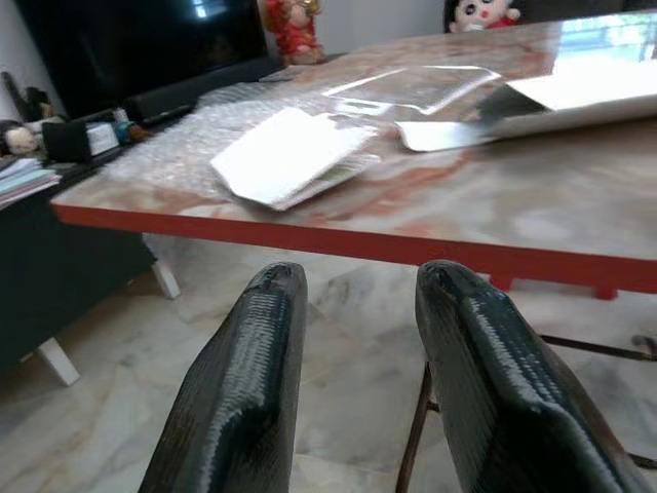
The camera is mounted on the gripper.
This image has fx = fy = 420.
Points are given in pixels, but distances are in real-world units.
How far is point (293, 276) away from point (365, 105)?
Best guess: 37.1 centimetres.
More than 9.6 centimetres between the camera and point (524, 320)? Reply YES or NO.
NO
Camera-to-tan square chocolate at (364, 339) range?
I don't see a tan square chocolate.
